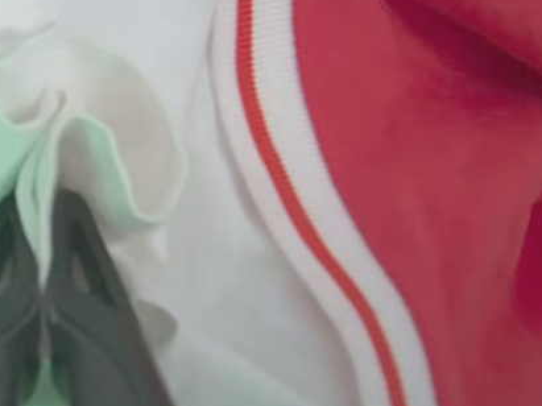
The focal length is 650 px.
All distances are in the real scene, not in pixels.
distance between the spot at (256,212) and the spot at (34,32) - 4.6 cm.
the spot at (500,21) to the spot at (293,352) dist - 7.8 cm.
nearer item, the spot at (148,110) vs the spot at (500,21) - The spot at (148,110).
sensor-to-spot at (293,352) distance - 10.8 cm.
